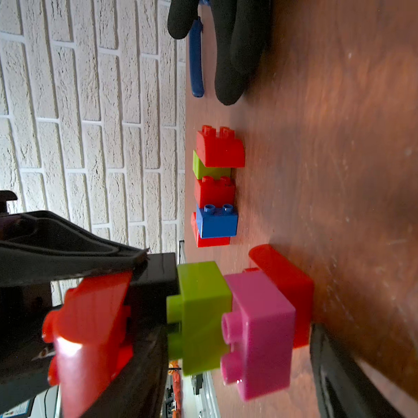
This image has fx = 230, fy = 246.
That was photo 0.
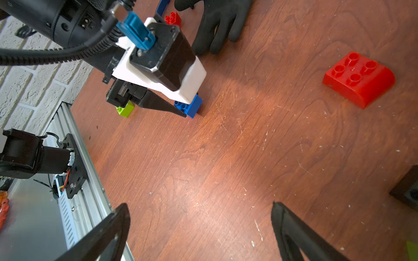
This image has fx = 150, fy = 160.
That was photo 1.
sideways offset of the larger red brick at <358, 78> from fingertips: 6 in to the right
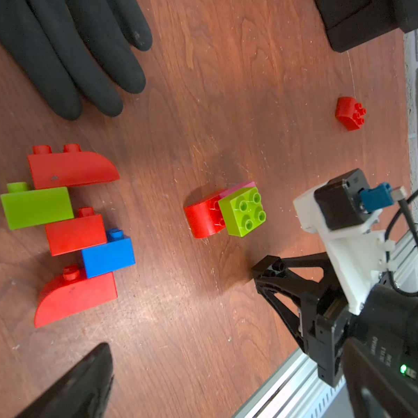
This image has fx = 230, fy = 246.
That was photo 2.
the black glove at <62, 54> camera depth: 6 in
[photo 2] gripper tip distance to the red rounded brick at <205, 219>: 5 in
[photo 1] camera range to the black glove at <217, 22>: 10 in
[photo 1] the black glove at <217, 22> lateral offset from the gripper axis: 1 in to the right
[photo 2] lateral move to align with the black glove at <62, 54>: 4 in to the left
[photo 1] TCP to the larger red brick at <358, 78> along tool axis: 4 in
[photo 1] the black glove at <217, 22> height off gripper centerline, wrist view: 5 in up
